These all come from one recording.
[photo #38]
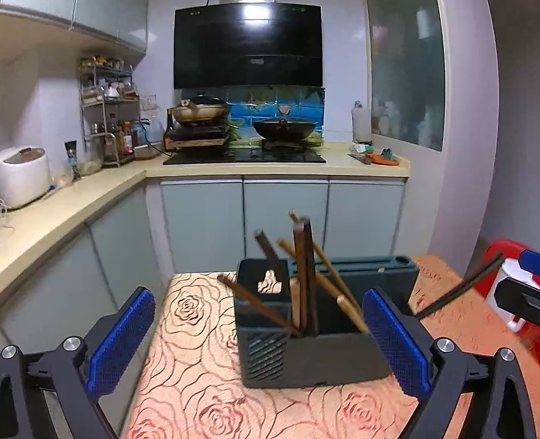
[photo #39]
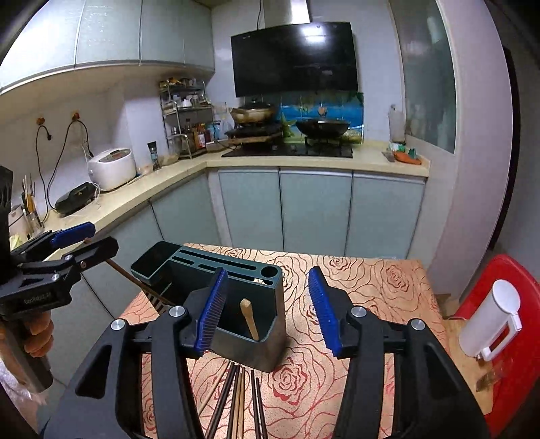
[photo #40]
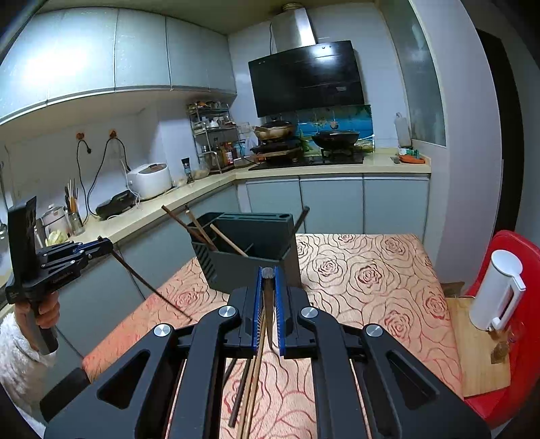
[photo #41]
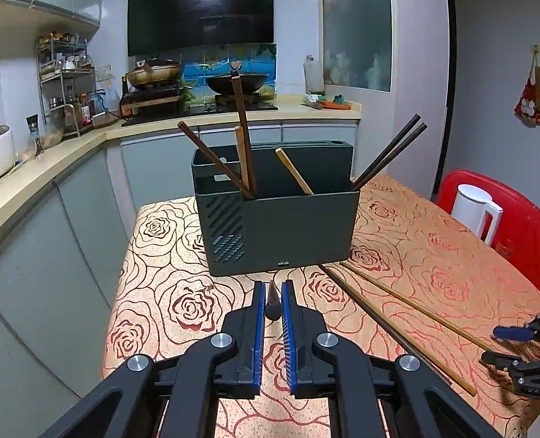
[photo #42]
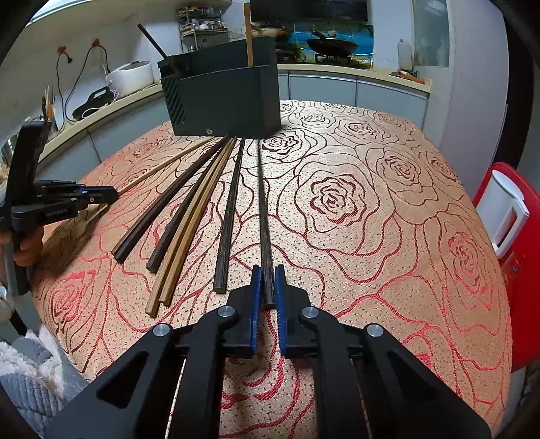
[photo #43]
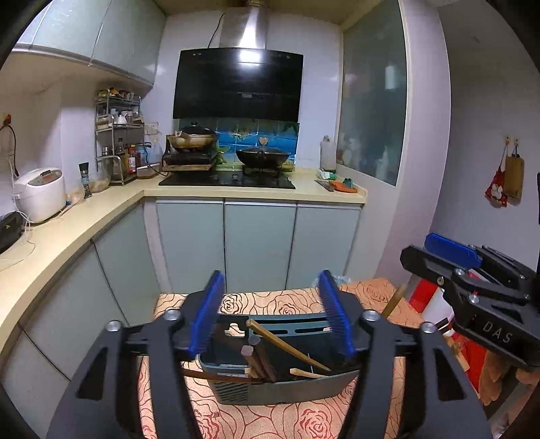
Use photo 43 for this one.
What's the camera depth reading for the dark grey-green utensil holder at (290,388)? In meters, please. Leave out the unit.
0.205
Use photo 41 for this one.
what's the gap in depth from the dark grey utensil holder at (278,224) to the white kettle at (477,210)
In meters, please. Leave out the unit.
0.315
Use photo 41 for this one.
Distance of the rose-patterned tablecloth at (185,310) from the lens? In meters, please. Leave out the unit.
0.306
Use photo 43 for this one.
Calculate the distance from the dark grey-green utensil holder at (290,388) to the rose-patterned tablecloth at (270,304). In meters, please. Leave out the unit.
0.264
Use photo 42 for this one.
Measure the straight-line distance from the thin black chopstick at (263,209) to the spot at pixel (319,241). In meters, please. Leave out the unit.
0.057
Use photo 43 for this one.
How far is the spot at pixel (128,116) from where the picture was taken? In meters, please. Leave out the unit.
0.962
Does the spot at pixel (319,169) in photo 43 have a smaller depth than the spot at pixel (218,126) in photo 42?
No
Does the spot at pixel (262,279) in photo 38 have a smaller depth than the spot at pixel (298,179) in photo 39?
Yes
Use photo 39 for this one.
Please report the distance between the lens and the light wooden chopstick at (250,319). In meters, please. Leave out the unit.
0.154
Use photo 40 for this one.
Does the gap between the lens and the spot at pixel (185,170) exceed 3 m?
No
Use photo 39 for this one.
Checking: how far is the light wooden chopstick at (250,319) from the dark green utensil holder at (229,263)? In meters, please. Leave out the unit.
0.104
